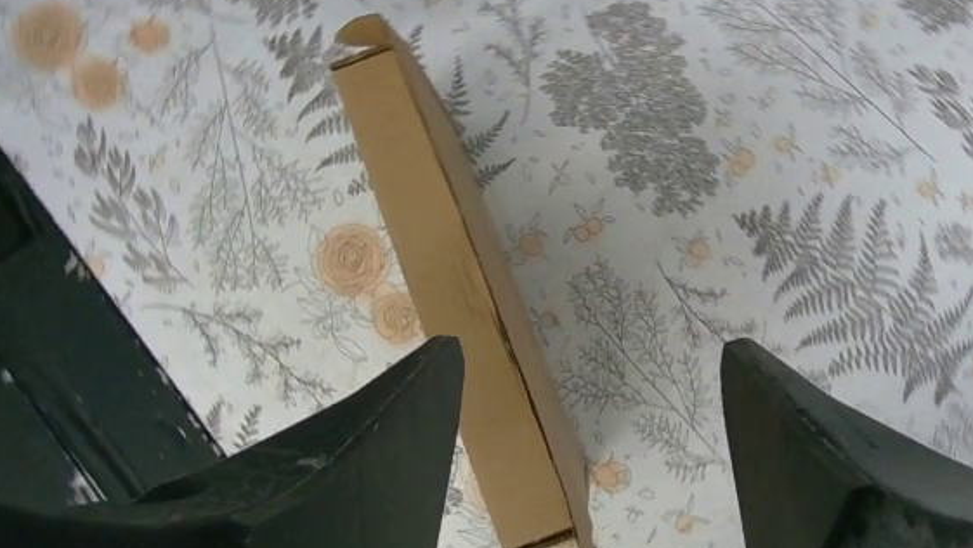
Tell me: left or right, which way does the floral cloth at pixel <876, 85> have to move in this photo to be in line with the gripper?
left
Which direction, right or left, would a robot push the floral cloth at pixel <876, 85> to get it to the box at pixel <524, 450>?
left
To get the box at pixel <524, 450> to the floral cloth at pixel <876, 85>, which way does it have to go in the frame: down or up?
up
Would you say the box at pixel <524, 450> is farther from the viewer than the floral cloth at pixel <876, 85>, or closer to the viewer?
closer
